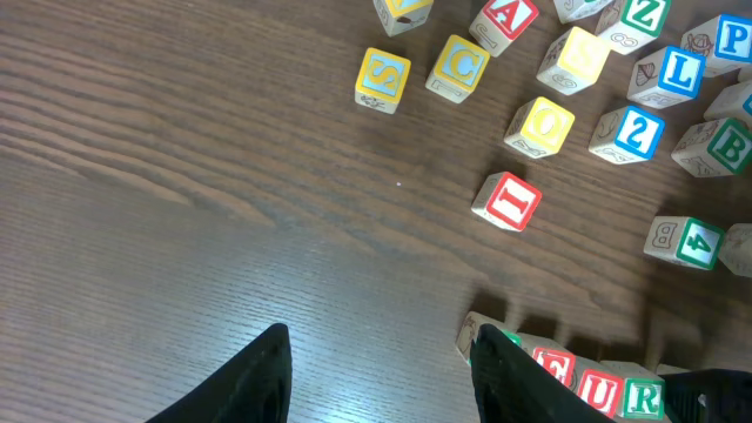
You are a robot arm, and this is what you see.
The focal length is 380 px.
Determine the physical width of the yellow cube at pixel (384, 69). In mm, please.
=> 29
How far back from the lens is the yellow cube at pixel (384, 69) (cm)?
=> 24.5
